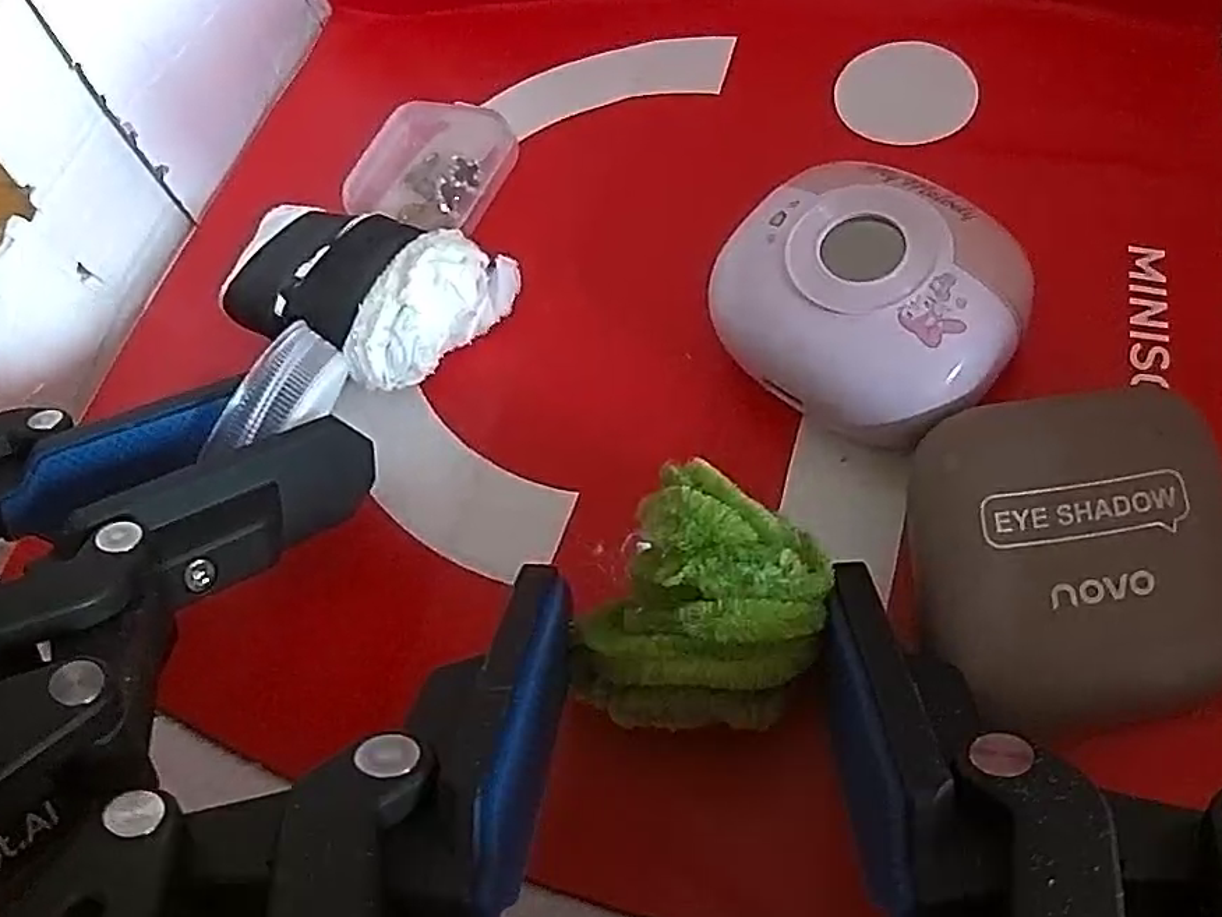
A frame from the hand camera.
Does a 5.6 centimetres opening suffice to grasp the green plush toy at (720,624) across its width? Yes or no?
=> Yes.
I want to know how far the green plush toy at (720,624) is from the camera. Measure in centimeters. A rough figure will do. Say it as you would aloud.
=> Ten centimetres.
